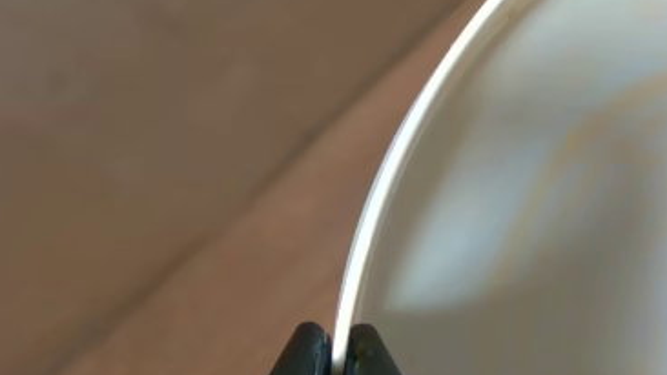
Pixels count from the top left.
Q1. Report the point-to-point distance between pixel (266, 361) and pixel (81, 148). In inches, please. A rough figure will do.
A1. I'd say 10 inches.

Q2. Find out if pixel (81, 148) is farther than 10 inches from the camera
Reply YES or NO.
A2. YES.

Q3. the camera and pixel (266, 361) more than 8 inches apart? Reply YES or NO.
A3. YES.

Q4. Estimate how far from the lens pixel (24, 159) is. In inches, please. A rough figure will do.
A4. It's about 21 inches away.

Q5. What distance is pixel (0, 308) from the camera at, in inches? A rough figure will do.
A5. I'd say 25 inches.

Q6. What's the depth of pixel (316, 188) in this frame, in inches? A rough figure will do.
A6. 23 inches.

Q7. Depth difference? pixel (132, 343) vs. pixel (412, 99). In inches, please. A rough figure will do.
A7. Around 5 inches deeper.

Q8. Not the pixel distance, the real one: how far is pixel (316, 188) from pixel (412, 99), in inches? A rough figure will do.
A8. My estimate is 5 inches.

